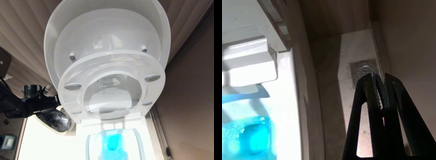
- how far is the spot at (340, 140) from the spot at (324, 65) in real life
(in cm)
- about 30.3 centimeters
- how far is the spot at (244, 69) from the spot at (375, 45) in real life
(in cm)
- about 56.8 centimeters
- how far is the spot at (261, 22) from the spot at (340, 55) in real life
(in cm)
- about 56.1 centimeters
- Which of these two is further from the camera: the spot at (340, 55), the spot at (340, 140)?
- the spot at (340, 55)
- which one closer to camera, the spot at (375, 45) or the spot at (244, 69)?
- the spot at (244, 69)
- Of the spot at (261, 22) and the spot at (222, 104), which lies nearer to the camera?
- the spot at (261, 22)
- Quick one: depth of the spot at (324, 65), in cm?
- about 96.8 centimeters
